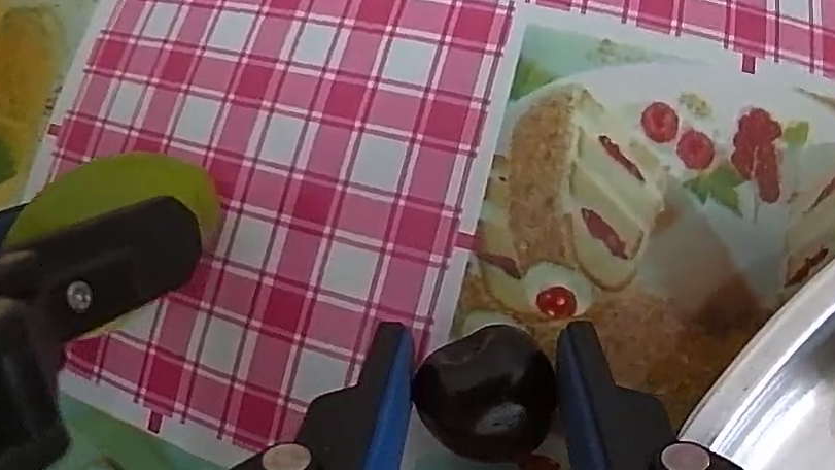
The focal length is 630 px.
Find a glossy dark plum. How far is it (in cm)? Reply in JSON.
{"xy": [484, 394], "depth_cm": 11.7}
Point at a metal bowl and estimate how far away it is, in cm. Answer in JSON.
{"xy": [822, 357], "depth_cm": 11.8}
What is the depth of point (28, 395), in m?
0.052
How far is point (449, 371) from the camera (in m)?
0.120
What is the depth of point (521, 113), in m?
0.152
